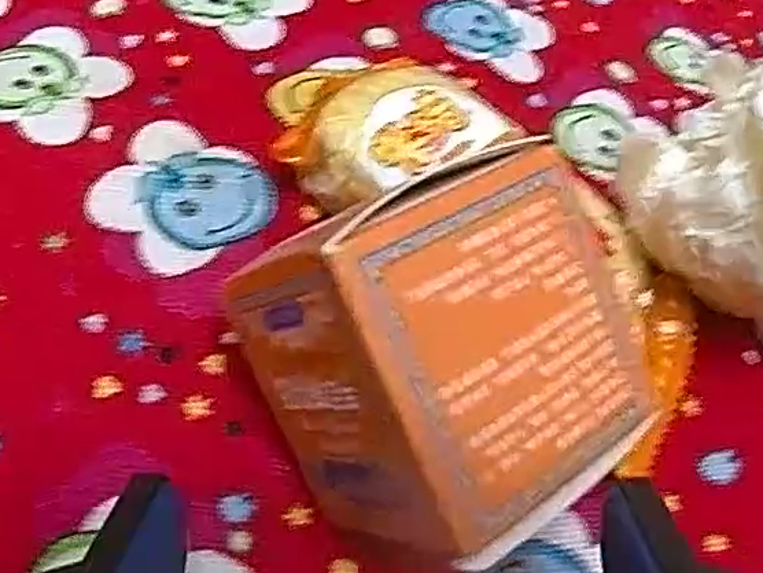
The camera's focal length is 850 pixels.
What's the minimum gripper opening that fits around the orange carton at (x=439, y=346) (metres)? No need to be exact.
0.06 m.

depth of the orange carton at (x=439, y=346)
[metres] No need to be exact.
0.11 m.

